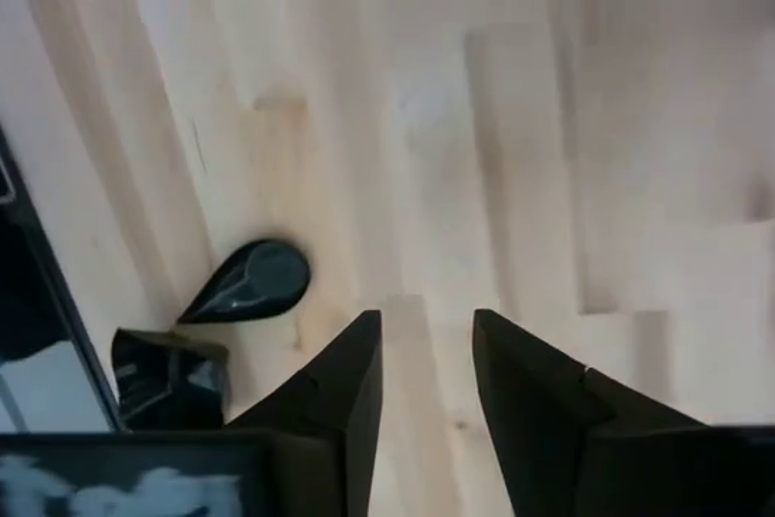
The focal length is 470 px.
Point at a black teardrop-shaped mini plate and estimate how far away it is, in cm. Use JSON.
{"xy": [254, 289], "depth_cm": 29.7}
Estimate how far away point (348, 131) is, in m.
0.263
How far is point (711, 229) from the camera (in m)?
0.239
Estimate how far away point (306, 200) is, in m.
0.283
